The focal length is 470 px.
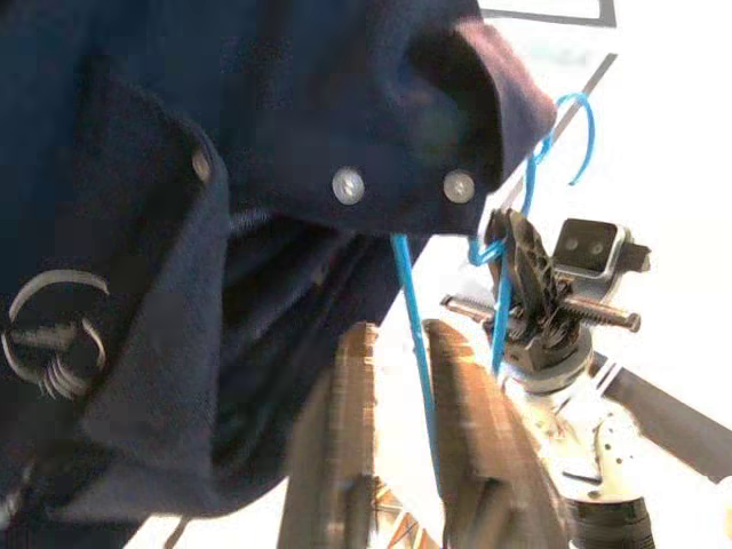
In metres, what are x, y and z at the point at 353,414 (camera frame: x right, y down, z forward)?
(-0.002, 0.022, 0.073)

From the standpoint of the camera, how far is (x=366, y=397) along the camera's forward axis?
73 mm

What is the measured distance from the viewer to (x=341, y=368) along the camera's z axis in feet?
0.267

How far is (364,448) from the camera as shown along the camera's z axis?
6.7 centimetres

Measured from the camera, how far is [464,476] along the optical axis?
70 millimetres

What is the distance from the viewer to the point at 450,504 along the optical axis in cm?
7.5

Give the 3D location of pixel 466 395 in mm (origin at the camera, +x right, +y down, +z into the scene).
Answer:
(17, 21, 80)

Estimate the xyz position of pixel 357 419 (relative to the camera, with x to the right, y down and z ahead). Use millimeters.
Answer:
(-1, 23, 72)

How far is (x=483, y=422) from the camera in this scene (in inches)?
2.95

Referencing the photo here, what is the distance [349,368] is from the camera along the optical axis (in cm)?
8.0

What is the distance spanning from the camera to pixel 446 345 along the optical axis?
9.2 cm

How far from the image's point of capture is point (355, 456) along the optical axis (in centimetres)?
6.7
